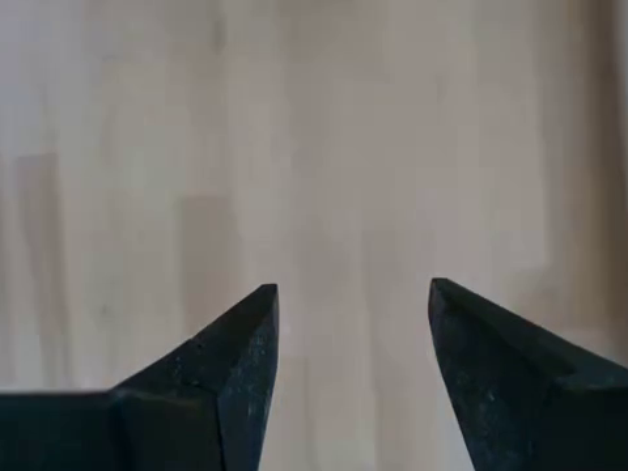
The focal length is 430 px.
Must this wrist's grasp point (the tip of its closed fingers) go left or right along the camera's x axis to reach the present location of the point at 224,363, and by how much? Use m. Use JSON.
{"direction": "left", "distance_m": 0.024}

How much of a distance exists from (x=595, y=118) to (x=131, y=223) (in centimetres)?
36.0

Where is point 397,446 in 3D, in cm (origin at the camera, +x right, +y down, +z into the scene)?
(6.3, 16.0, 32.2)

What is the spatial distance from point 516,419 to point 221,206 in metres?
0.284

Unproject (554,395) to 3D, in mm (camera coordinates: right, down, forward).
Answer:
(34, 23, 60)

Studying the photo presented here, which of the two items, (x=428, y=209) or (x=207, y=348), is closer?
(x=207, y=348)

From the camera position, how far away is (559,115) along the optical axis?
1.039ft

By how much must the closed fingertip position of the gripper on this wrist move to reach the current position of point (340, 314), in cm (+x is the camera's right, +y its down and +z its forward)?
(1.0, 4.1, 21.5)

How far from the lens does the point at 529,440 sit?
0.219ft

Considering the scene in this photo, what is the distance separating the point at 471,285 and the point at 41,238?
13.23 inches

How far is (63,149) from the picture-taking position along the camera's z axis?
33.6 cm

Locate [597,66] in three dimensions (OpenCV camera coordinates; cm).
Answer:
(21.0, -12.6, 31.5)

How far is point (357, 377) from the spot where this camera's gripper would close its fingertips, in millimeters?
233

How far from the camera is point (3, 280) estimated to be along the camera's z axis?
337 millimetres

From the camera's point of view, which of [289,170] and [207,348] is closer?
[207,348]

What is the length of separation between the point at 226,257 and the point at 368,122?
0.488 feet

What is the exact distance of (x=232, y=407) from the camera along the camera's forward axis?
68mm

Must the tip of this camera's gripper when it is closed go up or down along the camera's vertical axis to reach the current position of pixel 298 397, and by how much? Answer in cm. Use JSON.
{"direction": "down", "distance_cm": 10.4}

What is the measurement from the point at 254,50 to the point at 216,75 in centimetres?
3.5

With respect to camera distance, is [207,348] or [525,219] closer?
[207,348]

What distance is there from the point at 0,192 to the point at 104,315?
129 millimetres

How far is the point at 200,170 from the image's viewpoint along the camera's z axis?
33.0 centimetres

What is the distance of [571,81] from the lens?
1.038ft

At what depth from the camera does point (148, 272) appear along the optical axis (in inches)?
13.05

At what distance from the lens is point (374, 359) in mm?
323
